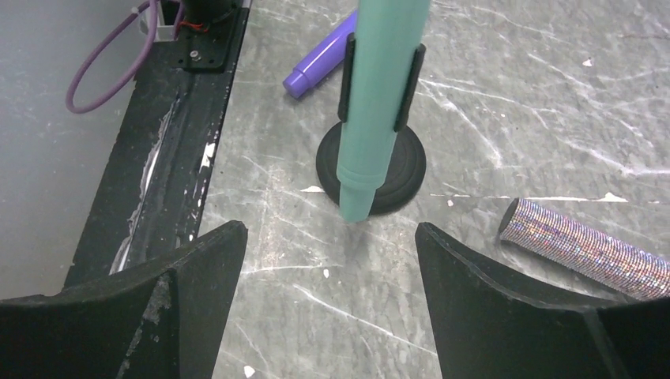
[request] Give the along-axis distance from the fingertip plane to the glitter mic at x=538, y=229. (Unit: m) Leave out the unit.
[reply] 0.083
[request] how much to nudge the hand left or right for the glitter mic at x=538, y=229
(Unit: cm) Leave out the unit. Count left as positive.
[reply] -17.8
